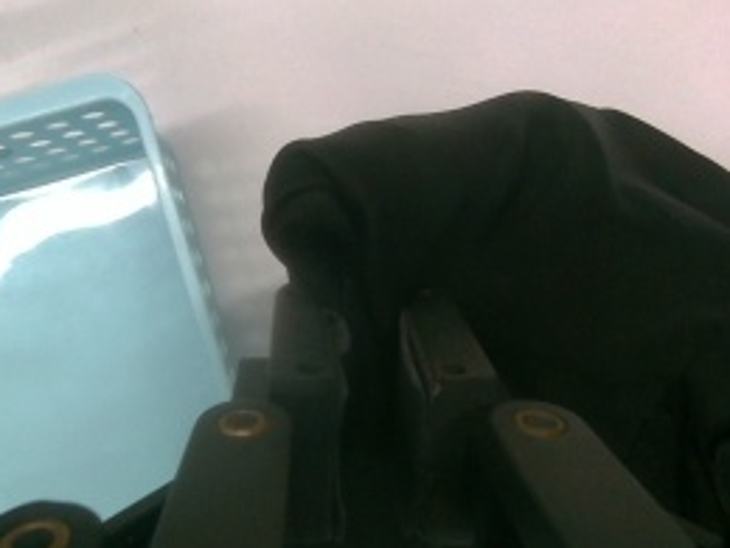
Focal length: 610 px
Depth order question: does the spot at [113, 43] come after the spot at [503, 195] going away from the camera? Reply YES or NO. YES
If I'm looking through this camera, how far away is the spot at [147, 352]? 30.3cm, roughly.
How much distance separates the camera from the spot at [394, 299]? Roughly 11.8cm from the viewpoint.
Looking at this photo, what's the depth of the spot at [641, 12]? 32.7cm.
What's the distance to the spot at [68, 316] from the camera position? Around 29.7cm.
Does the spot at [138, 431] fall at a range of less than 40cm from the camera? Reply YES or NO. YES
